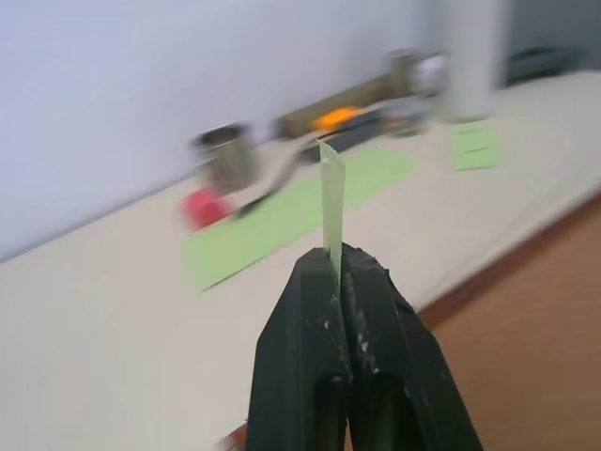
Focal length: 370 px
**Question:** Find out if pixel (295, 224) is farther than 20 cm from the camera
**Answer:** Yes.

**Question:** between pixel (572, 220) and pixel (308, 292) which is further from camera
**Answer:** My answer is pixel (572, 220).

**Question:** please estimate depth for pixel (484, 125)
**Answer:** That's 52.0 cm.

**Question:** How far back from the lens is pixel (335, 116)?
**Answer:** Maybe 61.6 cm.

